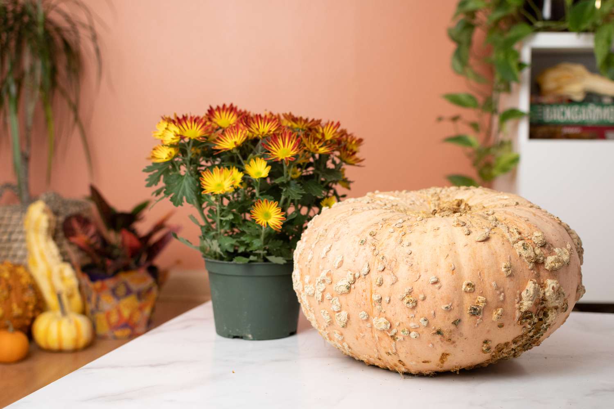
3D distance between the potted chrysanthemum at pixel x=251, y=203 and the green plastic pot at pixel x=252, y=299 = 5 inches.
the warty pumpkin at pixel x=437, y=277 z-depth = 36 inches.
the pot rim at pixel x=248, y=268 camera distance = 45 inches.
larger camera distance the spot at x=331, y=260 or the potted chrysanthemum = The potted chrysanthemum.
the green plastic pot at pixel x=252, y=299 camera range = 45 inches.
